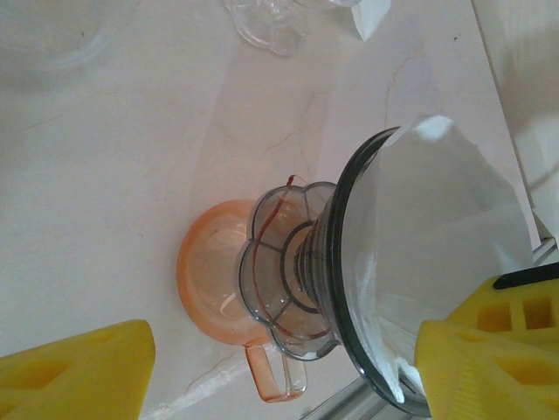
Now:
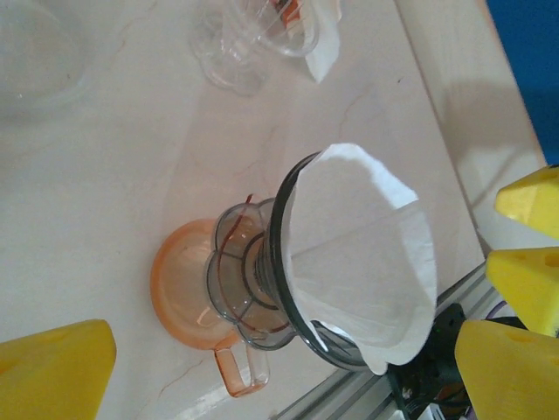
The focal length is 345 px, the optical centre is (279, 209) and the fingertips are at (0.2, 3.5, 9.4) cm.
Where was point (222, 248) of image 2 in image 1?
[259, 237]
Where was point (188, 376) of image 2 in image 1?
[216, 371]
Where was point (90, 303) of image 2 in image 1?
[112, 290]
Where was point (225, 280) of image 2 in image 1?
[260, 274]
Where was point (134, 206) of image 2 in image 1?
[159, 183]
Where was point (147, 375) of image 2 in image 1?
[172, 370]
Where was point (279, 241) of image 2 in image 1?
[340, 241]
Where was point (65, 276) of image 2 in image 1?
[85, 262]
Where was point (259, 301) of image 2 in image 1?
[298, 302]
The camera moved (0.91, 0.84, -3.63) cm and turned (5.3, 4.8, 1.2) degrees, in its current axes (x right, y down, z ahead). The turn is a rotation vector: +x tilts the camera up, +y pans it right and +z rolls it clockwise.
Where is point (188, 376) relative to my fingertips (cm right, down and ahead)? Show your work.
Match in image 1: (216, 371)
Lens distortion: small
Corrected for the turn = (216, 371) rotated by (-5.3, -4.8, -1.2) degrees = (186, 417)
Parallax in y = 417 - 376 = 41 px
Pixels from centre = 417 - 209 = 208 px
Depth = (focal length * move down - pixels from centre * move ahead) / parallax = (345 * 0.84 - 208 * (-3.63)) / 41 = (289.8 - (-755.04)) / 41 = 1044.84 / 41 = 25.5 cm
Right of the camera = (x - centre x) * depth / focal length = (188 - 279) * 25.5 / 345 = -6.7 cm
Down from the camera = (y - centre y) * depth / focal length = (376 - 209) * 25.5 / 345 = 12.3 cm
Offset = (right, down, depth) - fingertips = (-6.7, 12.3, 25.5) - (0.2, 3.5, 9.4) = (-6.9, 8.8, 16.1) cm
Between the fingers? no
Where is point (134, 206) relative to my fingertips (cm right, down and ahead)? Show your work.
Match in image 1: (159, 183)
Lens distortion: small
Corrected for the turn = (159, 183) rotated by (-5.3, -4.8, -1.2) degrees = (126, 218)
Parallax in y = 218 - 206 = 12 px
Pixels from centre = 218 - 209 = 9 px
Depth = (focal length * move down - pixels from centre * move ahead) / parallax = (345 * 0.84 - 9 * (-3.63)) / 12 = (289.8 - (-32.67)) / 12 = 322.47 / 12 = 26.9 cm
Right of the camera = (x - centre x) * depth / focal length = (134 - 279) * 26.9 / 345 = -11.3 cm
Down from the camera = (y - centre y) * depth / focal length = (206 - 209) * 26.9 / 345 = -0.2 cm
Offset = (right, down, depth) - fingertips = (-11.3, -0.2, 26.9) - (0.2, 3.5, 9.4) = (-11.5, -3.7, 17.5) cm
Between the fingers? no
